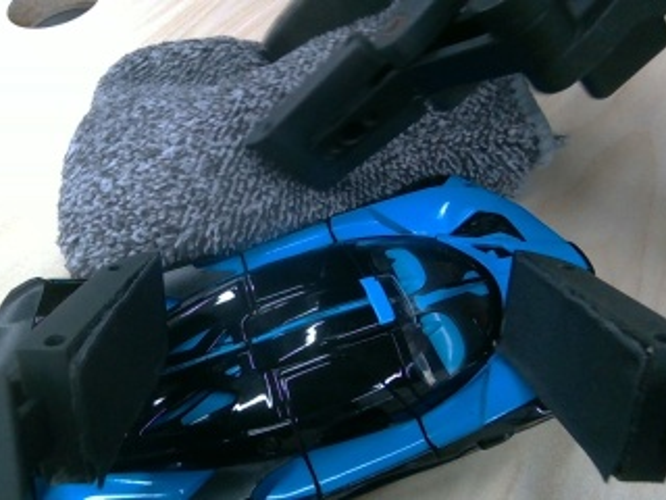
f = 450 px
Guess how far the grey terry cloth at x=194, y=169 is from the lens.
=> about 4.4 in
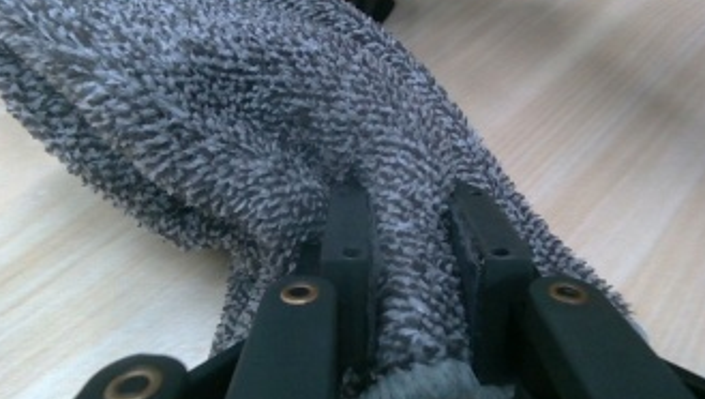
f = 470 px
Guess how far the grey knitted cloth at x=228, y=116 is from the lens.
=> about 3.5 in
